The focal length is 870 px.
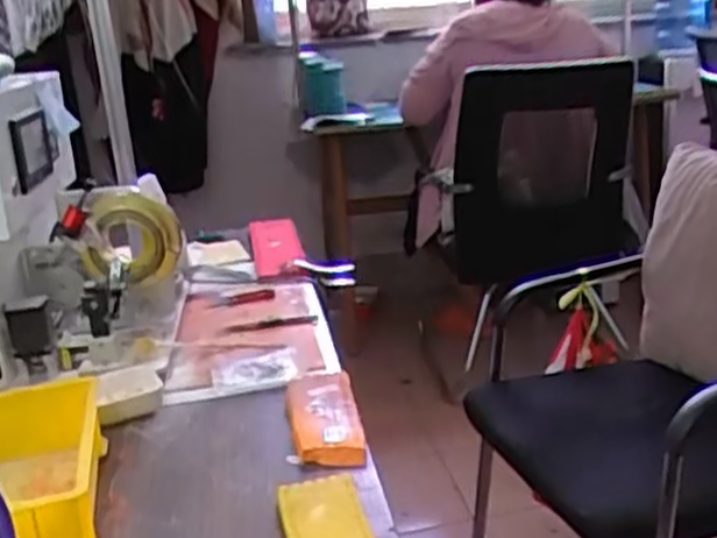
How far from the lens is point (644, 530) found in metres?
1.132

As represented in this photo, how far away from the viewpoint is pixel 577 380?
1454mm

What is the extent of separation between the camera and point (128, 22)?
1.978 meters

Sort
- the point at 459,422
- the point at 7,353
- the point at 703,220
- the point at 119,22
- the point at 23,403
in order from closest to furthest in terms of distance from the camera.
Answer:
the point at 23,403 < the point at 7,353 < the point at 703,220 < the point at 119,22 < the point at 459,422

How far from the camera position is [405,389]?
2367mm

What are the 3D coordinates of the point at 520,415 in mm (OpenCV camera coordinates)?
(245, 221, 1308)

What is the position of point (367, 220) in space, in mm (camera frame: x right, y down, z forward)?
(24, -133, 2406)

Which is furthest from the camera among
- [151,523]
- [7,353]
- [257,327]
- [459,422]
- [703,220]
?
[459,422]

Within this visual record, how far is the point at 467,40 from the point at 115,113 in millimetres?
688

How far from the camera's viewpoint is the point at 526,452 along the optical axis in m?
1.229

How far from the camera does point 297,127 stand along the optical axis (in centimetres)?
207.8

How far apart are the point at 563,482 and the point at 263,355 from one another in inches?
18.14

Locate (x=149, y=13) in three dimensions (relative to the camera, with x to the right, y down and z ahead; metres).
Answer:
(-0.468, -0.574, 1.987)

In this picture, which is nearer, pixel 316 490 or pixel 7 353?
pixel 316 490

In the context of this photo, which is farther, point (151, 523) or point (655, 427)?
point (655, 427)

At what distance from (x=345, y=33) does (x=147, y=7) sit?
557mm

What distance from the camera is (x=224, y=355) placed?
102.8 cm

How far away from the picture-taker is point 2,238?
2.995 feet

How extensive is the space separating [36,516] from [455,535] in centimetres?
137.0

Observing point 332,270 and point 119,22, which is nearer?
point 332,270

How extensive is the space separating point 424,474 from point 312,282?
0.918 m

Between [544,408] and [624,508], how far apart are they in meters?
0.231

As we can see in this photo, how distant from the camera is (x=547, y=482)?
118.7 centimetres
